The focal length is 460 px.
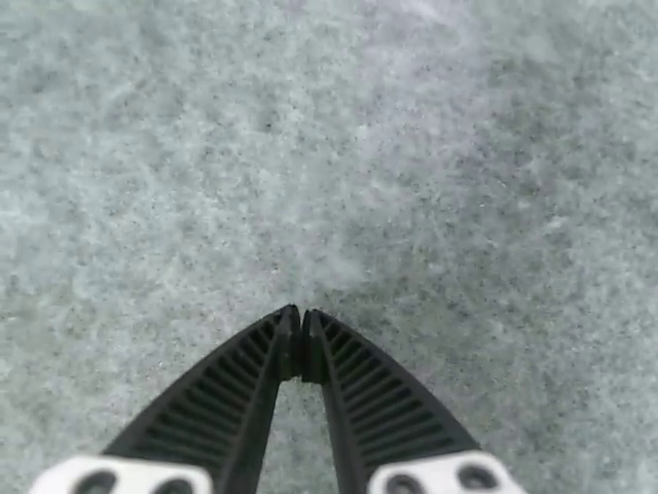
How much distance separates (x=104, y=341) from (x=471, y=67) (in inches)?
5.36

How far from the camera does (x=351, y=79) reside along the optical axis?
0.142 m

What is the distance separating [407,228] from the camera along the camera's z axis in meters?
0.138

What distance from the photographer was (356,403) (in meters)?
0.094

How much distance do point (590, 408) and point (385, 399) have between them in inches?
3.05

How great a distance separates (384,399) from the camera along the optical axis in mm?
94

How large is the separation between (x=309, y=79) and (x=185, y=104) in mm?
38

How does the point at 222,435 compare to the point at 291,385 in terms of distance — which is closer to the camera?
the point at 222,435

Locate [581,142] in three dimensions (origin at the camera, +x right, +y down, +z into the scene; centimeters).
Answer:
(7.4, -3.2, 14.2)

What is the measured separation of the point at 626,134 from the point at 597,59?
0.025 metres

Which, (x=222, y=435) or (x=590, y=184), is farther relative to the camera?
(x=590, y=184)

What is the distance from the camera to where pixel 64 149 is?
0.453ft

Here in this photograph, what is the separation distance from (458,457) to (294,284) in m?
0.072

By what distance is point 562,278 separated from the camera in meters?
0.138

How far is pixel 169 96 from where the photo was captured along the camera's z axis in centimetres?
14.0

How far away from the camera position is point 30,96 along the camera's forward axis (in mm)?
140

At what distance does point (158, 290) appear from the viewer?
0.444 feet

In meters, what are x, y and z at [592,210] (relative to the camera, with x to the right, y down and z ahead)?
(0.077, -0.011, 0.140)

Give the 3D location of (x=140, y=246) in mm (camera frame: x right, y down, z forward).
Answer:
(-58, 0, 136)

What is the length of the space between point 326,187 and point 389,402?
0.068 meters

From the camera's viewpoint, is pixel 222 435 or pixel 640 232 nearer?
pixel 222 435
